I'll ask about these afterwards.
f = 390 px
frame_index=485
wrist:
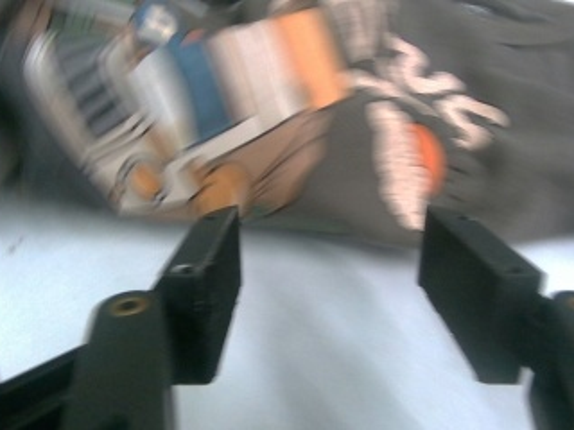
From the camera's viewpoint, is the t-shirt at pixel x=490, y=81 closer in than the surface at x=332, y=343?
No.
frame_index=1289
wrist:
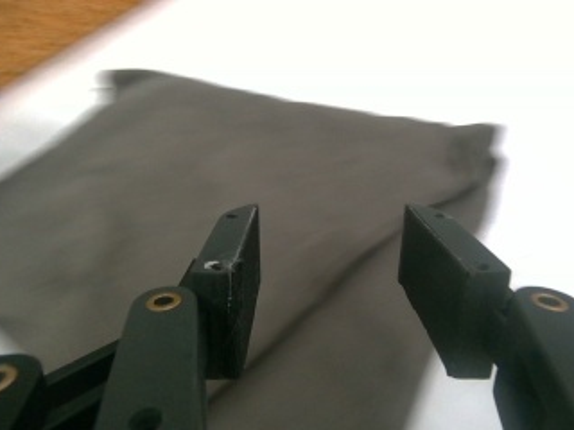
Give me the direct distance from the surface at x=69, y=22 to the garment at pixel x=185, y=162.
32.3 cm.
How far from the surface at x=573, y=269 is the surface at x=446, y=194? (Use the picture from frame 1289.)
6.2 cm.
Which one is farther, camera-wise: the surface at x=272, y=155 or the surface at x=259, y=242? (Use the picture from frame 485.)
The surface at x=259, y=242.
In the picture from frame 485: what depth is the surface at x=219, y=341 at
7.8 cm.
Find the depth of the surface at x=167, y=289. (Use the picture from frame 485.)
6.8 cm.
